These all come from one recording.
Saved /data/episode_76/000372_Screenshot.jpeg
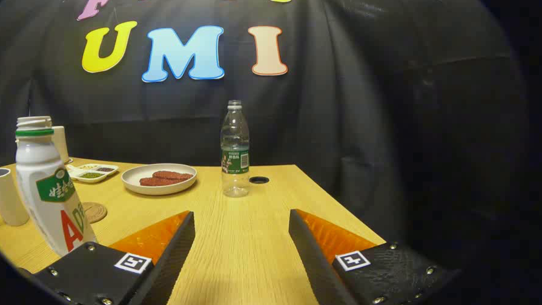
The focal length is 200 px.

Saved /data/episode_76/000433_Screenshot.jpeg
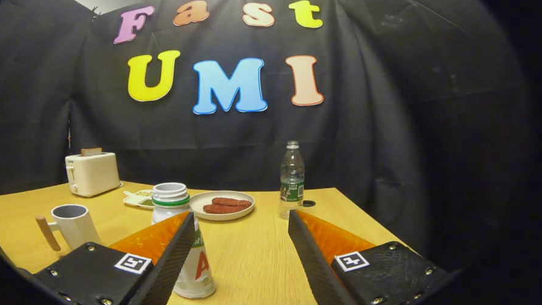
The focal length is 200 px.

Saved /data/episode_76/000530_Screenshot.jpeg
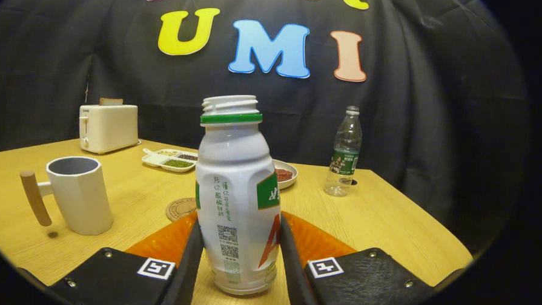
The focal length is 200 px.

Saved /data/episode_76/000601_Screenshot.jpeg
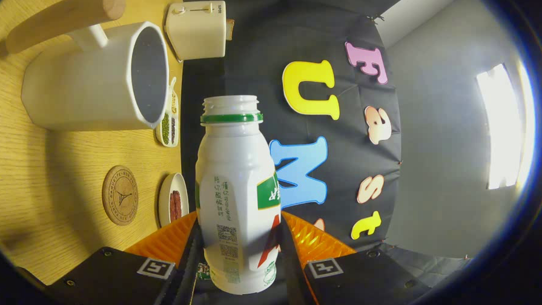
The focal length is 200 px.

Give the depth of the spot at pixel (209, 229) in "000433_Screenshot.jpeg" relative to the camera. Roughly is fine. 40 centimetres
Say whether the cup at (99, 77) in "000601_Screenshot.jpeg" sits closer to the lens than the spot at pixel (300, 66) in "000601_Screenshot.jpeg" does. yes
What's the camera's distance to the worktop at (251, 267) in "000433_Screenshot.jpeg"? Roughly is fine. 27 centimetres
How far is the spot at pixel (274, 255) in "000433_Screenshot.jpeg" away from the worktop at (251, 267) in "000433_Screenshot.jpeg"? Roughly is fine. 5 centimetres
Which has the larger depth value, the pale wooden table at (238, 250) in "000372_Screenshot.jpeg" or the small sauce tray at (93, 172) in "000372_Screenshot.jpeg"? the small sauce tray
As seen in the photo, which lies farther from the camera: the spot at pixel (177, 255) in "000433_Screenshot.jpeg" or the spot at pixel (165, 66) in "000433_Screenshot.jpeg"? the spot at pixel (165, 66) in "000433_Screenshot.jpeg"
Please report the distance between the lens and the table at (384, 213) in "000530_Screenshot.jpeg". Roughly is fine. 34 centimetres
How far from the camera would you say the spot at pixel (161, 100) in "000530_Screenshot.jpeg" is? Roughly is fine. 74 centimetres
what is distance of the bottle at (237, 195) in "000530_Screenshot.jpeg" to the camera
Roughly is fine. 10 centimetres
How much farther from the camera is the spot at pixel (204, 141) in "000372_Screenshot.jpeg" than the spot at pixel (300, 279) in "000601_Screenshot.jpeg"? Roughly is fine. 72 centimetres
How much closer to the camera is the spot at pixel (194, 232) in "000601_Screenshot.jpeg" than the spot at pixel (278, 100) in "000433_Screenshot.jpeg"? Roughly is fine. 77 centimetres
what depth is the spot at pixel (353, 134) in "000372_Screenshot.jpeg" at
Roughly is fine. 83 centimetres
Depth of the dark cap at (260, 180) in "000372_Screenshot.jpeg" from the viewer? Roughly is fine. 52 centimetres
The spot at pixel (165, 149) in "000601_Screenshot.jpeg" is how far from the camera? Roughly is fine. 42 centimetres
